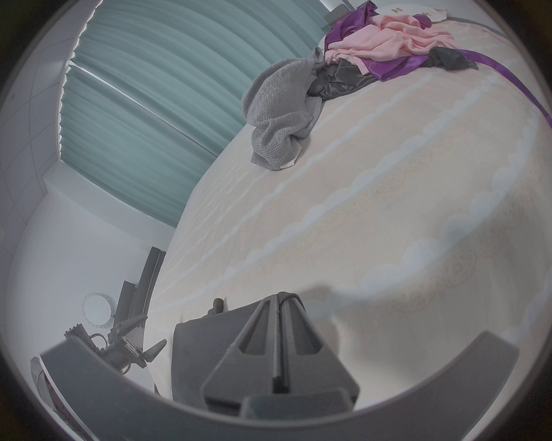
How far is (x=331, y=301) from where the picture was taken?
0.304 ft

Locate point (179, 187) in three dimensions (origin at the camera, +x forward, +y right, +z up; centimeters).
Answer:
(175.8, -127.8, 44.1)

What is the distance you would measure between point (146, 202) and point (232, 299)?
2.613m

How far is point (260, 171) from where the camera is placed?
0.283 metres

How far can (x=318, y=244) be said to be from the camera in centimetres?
12.2

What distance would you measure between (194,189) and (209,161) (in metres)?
0.413

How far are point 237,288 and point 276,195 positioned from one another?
130 mm

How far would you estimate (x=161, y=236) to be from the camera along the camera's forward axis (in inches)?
81.94

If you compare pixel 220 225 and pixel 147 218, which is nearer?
pixel 220 225

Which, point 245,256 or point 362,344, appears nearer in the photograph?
point 362,344

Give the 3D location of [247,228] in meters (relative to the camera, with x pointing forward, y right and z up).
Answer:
(0.216, -0.041, -0.012)

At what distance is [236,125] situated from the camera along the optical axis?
1.240 m

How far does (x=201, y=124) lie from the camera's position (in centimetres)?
119.1

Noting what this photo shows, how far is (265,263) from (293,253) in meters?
0.037

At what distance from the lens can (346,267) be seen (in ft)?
0.316

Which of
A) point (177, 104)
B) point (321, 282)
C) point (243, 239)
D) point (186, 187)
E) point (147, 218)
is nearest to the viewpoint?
point (321, 282)

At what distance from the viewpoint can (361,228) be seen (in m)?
0.101

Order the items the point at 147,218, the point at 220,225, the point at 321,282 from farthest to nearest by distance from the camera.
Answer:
the point at 147,218, the point at 220,225, the point at 321,282

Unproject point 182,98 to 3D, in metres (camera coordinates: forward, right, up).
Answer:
(0.965, -0.843, 1.097)

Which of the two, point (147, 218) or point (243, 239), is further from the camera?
point (147, 218)

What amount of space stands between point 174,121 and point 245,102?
4.821 feet

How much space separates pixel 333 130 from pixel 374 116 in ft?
0.193

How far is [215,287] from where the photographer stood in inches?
8.23
